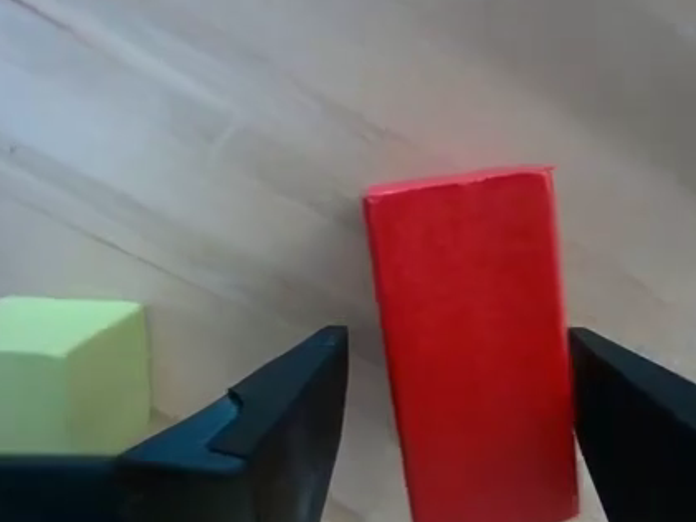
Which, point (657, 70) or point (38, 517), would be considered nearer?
point (38, 517)

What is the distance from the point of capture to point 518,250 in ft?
0.263

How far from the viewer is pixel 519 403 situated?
84 mm

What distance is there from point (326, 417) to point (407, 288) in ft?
0.081

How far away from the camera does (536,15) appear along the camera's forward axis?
0.097 meters

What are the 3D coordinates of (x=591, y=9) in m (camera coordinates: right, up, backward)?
(0.046, 0.048, -0.096)

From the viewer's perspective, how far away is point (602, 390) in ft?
0.279

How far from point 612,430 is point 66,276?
0.351ft

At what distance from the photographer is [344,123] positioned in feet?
0.342

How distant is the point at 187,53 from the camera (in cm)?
10.5

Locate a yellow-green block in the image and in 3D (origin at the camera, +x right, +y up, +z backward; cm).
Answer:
(17, 374), at (-5.1, -1.8, -9.1)

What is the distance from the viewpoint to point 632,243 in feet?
0.339

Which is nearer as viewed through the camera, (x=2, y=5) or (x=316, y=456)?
(x=316, y=456)

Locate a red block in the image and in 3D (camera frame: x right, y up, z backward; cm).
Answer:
[470,374], at (2.0, -1.8, -8.4)

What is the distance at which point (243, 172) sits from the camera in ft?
0.354

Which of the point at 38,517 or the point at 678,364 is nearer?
the point at 38,517

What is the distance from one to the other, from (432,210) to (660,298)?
0.060 m

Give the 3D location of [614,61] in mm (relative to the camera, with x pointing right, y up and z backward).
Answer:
(51, 38, -97)

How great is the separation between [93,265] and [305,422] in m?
0.063
